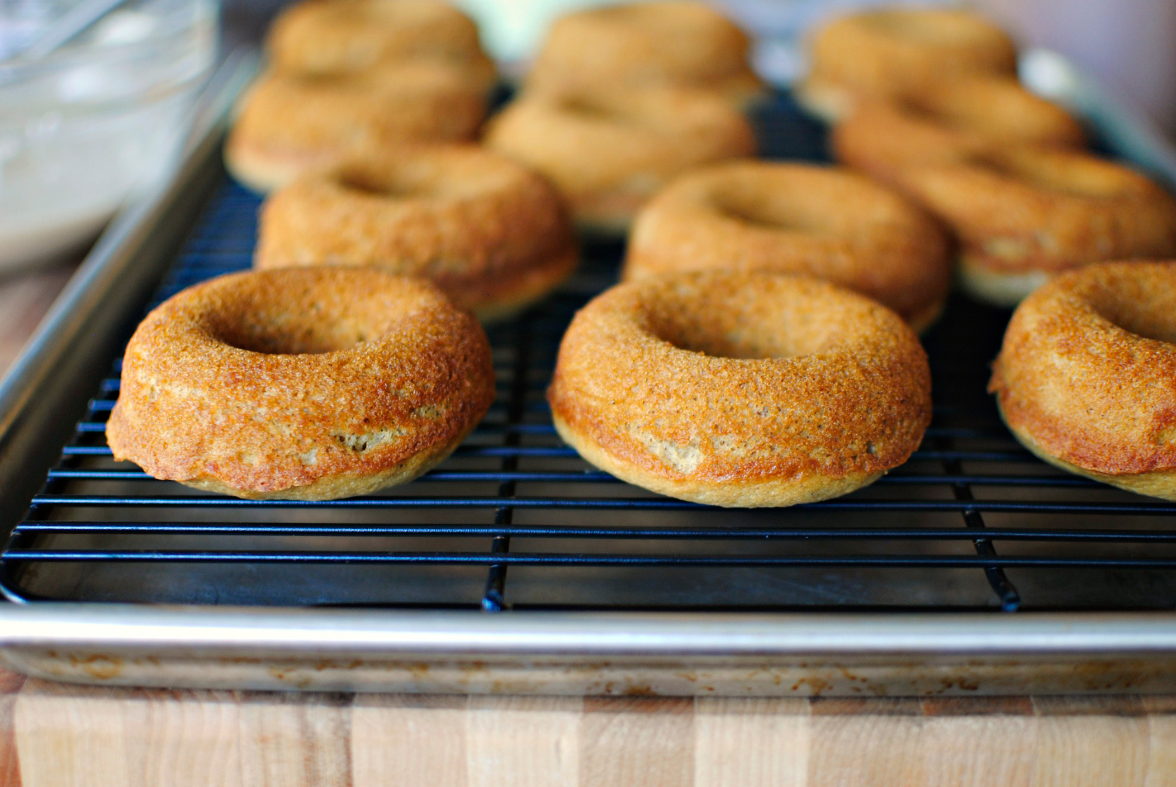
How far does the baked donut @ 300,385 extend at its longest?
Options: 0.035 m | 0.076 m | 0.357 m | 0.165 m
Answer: 0.076 m
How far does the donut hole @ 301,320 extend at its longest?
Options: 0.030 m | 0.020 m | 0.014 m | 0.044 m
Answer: 0.044 m
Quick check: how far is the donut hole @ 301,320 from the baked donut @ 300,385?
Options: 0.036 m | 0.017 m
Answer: 0.036 m
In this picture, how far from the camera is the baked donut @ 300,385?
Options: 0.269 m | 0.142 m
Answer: 0.269 m
